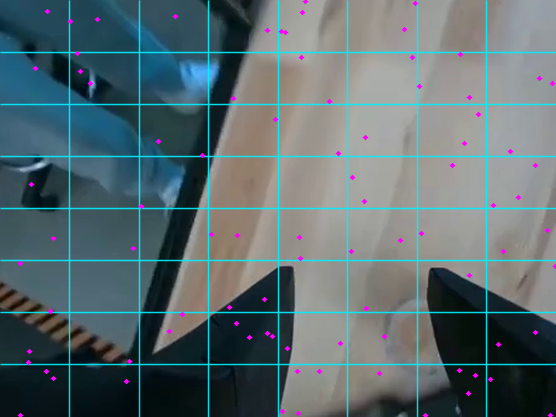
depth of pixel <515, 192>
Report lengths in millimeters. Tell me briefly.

226mm, roughly.

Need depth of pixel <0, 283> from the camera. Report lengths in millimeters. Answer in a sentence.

The depth is 1597mm.

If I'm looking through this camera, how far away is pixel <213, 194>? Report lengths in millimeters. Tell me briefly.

Estimated at 313mm.

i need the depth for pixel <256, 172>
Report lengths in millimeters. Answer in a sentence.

Its depth is about 300mm.

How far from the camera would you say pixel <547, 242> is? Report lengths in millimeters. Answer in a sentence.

The camera is 216mm from pixel <547, 242>.

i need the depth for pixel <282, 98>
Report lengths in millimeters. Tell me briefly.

Maybe 298mm.

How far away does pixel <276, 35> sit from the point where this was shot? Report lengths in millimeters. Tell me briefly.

About 306mm.

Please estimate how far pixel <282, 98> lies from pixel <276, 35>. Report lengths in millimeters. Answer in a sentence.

I'd say 51mm.

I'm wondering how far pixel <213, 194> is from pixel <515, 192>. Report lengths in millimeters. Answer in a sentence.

It's about 209mm.

